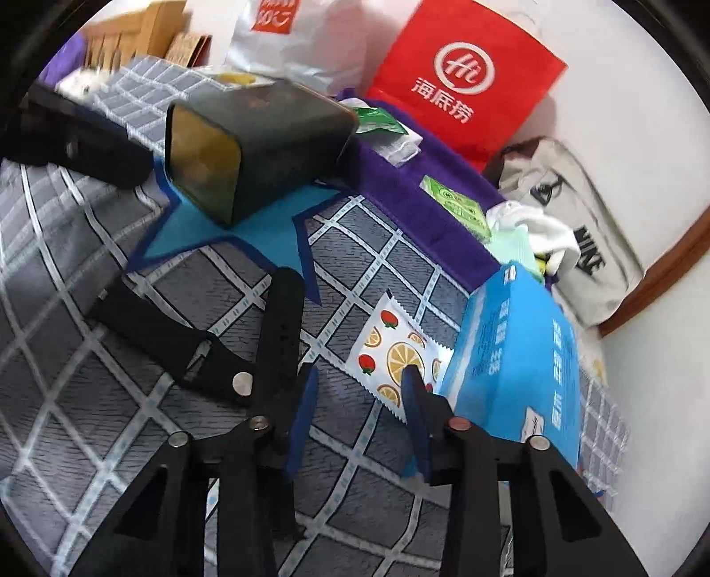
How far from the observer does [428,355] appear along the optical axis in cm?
16.1

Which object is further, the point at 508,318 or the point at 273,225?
the point at 273,225

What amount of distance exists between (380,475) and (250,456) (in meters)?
0.074

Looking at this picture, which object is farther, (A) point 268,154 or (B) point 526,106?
(B) point 526,106

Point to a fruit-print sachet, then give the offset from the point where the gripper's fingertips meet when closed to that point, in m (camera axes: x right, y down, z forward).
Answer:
(395, 351), offset (0.018, -0.009, 0.021)

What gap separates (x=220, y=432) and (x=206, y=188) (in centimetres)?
12.9

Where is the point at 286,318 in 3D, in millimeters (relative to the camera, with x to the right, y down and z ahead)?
(-36, 8, 132)

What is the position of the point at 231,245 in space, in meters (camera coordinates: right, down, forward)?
(-0.073, -0.032, 0.139)

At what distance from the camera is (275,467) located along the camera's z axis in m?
0.062

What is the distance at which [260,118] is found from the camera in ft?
0.378

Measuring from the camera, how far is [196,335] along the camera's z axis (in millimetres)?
104

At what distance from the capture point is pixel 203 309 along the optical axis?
0.115 meters

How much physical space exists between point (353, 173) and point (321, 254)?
0.090 metres

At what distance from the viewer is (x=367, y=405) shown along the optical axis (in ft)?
0.422

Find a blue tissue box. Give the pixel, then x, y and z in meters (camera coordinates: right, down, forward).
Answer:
(519, 355), at (0.078, 0.026, 0.116)

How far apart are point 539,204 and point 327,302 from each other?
0.356 meters

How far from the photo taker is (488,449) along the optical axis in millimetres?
63

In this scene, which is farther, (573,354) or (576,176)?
(576,176)

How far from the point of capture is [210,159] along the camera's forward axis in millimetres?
114
